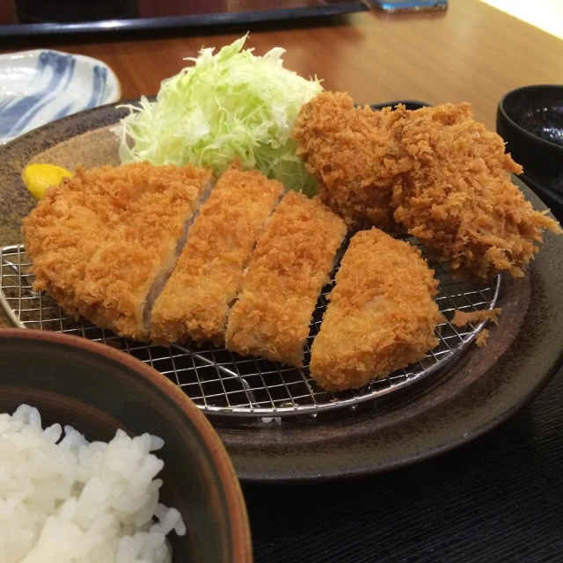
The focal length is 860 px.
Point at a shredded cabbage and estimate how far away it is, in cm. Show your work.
Pixel: (224, 116)
Endpoints: (115, 128), (321, 90)
Size in pixels = sqrt((321 - 115)^2 + (128 - 90)^2) = 209 px
Actual size: about 10.2 cm
Distance = focal length * actual size / size in pixels = 860 * 10.2 / 209 = 42.0 cm
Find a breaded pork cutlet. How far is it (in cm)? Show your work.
Pixel: (113, 238)
Endpoints: (55, 298), (187, 166)
Size in pixels = sqrt((187 - 55)^2 + (298 - 166)^2) = 187 px
Actual size: about 7.8 cm
Distance = focal length * actual size / size in pixels = 860 * 7.8 / 187 = 35.9 cm
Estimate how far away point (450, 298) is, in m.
0.369
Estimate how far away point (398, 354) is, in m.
0.329
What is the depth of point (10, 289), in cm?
36.1
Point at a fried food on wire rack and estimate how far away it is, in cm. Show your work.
Pixel: (423, 179)
Endpoints: (299, 116), (558, 232)
Size in pixels = sqrt((558 - 299)^2 + (232 - 116)^2) = 284 px
Actual size: about 11.9 cm
Distance = focal length * actual size / size in pixels = 860 * 11.9 / 284 = 36.0 cm
